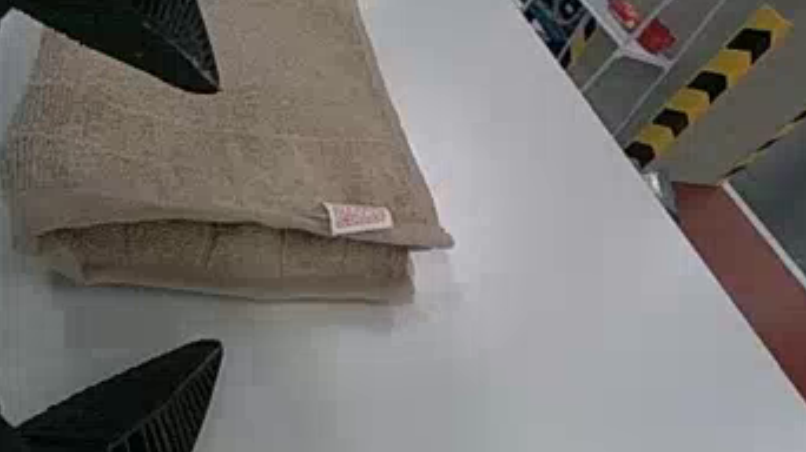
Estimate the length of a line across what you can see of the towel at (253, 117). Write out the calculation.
Real span ~ 17.8 cm
Opposite edges: (15, 117), (397, 117)
Span in the image = 397 - 15 = 382 px
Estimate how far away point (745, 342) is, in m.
0.335
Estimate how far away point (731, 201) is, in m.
2.650
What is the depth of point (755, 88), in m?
1.992
